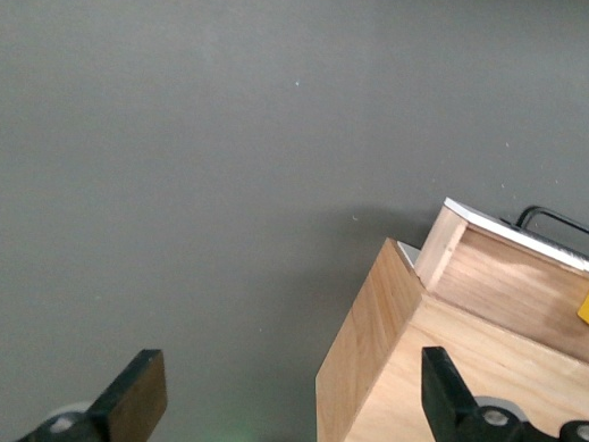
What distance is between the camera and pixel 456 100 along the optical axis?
58.8 centimetres

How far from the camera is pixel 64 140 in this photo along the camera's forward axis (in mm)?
615

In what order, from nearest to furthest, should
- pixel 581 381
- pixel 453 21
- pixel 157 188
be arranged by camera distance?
pixel 581 381, pixel 453 21, pixel 157 188

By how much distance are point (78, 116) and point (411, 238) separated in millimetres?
493

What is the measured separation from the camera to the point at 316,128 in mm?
603

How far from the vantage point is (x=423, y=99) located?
588 mm

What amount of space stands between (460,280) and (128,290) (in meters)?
0.47

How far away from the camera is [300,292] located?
667mm

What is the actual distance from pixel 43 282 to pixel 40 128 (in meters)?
0.22

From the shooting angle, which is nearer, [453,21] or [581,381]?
[581,381]

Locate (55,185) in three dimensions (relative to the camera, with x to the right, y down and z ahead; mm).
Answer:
(-334, -50, 632)

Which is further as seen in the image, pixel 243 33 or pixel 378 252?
pixel 378 252

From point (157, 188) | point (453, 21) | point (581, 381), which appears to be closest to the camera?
point (581, 381)

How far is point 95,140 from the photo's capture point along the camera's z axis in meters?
0.61

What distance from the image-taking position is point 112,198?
2.083ft

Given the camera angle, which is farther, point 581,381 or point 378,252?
point 378,252

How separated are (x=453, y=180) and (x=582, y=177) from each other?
0.19m

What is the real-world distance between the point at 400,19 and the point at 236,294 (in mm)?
450

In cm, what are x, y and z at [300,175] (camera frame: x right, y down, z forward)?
(0.9, -6.4, 62.0)

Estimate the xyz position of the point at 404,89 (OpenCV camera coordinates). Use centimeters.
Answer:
(15.0, -17.9, 58.5)

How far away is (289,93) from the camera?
0.59 metres

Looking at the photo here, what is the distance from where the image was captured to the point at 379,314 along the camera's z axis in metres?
0.54

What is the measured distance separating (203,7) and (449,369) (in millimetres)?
564
